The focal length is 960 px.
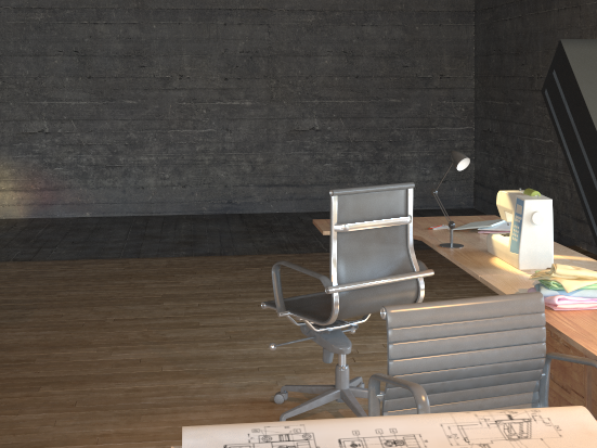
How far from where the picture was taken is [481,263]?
3.75 meters

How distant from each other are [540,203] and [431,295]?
295 cm

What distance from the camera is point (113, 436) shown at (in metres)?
4.07

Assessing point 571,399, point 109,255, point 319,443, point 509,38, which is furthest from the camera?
point 509,38

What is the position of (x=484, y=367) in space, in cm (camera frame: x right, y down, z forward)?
(51, 38, 265)

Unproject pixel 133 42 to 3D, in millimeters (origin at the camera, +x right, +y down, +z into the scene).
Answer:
(-1833, -2004, 10514)

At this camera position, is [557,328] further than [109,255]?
No

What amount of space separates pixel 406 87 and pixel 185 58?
2556 mm

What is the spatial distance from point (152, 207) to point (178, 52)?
69.1 inches

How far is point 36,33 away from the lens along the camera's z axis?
10379 millimetres

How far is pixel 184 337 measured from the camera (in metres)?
5.52

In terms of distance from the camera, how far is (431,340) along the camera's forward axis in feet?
8.48

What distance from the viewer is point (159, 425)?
4.18 meters

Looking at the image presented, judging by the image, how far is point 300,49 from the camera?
423 inches

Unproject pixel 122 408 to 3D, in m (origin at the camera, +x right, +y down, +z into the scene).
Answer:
(-0.77, 0.80, 4.39)

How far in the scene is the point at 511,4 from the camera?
9.59 meters

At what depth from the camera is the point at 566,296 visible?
2.98 m

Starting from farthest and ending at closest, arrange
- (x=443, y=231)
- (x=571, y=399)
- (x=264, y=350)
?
(x=264, y=350) → (x=443, y=231) → (x=571, y=399)

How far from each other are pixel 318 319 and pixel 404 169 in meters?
7.29

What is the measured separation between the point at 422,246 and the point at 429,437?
685 cm

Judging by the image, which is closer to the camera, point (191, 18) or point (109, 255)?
point (109, 255)

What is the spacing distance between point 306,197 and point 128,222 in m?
2.04

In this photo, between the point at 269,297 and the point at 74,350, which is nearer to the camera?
the point at 74,350
